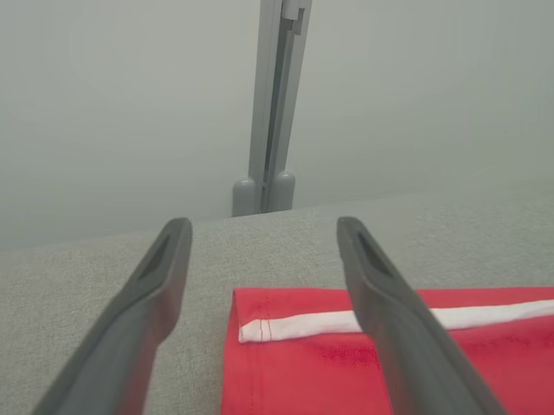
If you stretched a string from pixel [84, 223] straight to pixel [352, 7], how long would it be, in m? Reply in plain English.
0.476 m
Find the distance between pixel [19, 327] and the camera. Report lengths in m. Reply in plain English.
0.214 m.
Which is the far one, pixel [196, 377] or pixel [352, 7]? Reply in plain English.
My answer is pixel [352, 7].
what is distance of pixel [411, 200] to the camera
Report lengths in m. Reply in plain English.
About 0.388 m from the camera.
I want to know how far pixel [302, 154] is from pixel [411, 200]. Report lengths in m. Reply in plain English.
Approximately 0.232 m.
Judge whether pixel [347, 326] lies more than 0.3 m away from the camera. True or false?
false
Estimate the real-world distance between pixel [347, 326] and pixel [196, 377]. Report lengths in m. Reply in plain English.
Roughly 0.088 m.
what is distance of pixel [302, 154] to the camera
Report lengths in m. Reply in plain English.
0.583 m or so.
